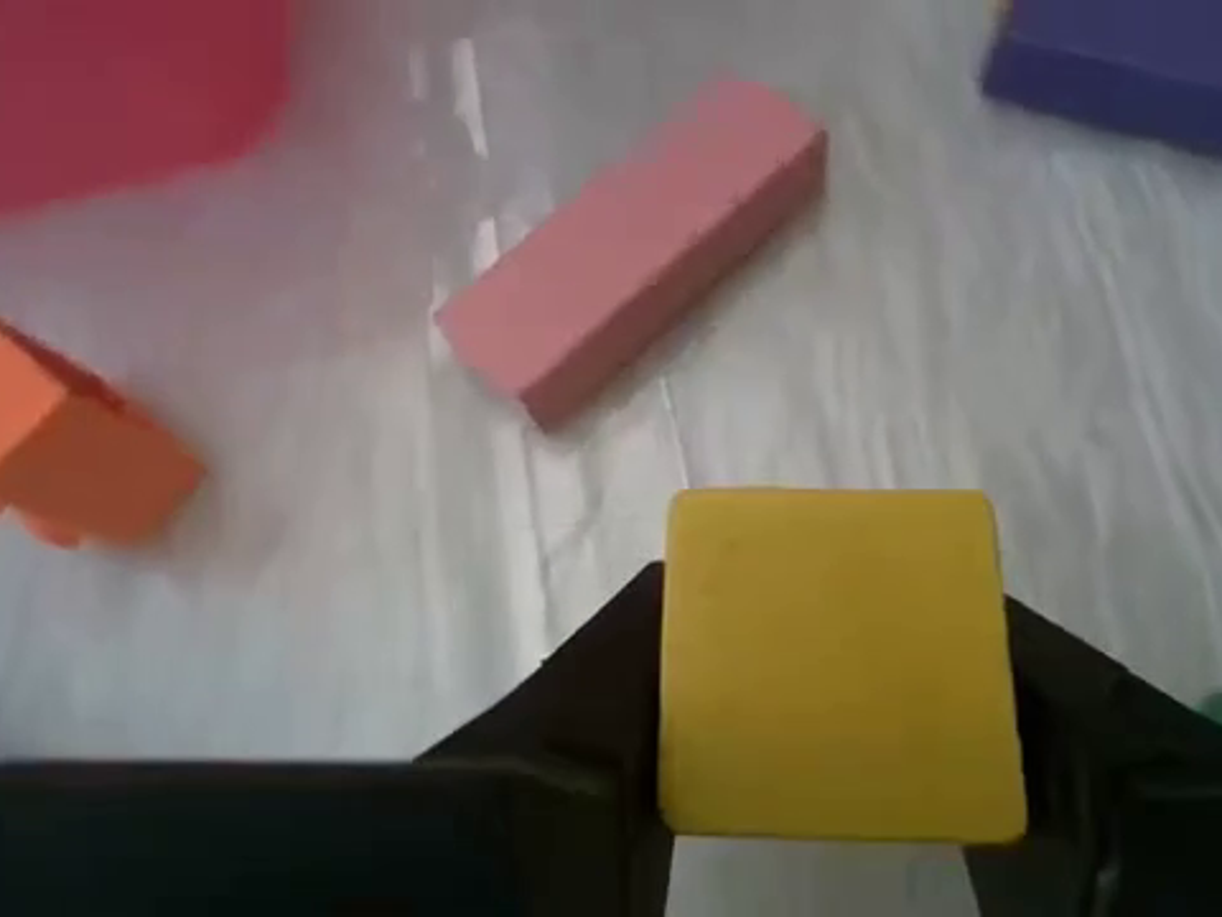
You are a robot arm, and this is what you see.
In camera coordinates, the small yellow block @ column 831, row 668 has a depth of 6.6 cm.
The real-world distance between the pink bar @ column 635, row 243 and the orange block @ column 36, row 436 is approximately 9.6 cm.
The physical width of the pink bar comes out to 3.0 cm.
